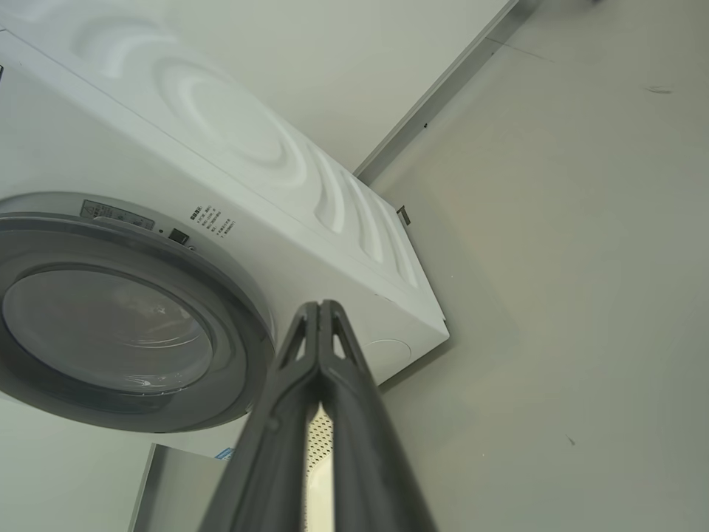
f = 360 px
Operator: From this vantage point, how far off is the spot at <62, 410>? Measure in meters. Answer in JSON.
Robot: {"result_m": 0.556}
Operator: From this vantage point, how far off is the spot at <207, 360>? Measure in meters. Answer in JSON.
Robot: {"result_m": 0.571}
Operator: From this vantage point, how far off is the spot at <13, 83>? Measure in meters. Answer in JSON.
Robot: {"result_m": 0.288}
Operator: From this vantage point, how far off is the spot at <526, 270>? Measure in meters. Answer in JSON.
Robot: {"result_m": 0.597}
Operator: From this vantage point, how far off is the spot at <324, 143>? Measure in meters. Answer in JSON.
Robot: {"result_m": 1.015}
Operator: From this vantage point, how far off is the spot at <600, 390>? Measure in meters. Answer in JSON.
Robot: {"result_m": 0.445}
